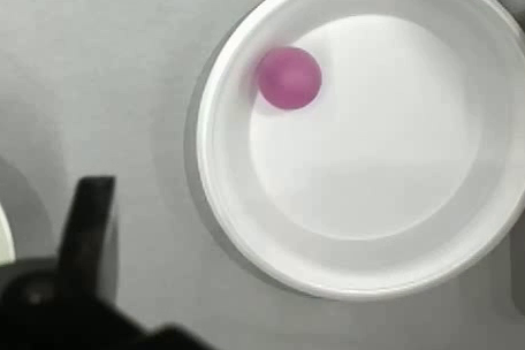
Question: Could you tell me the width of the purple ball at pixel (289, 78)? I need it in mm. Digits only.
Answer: 42

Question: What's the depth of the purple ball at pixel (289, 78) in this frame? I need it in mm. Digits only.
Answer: 514

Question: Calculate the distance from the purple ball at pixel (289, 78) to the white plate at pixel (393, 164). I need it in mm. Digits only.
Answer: 108

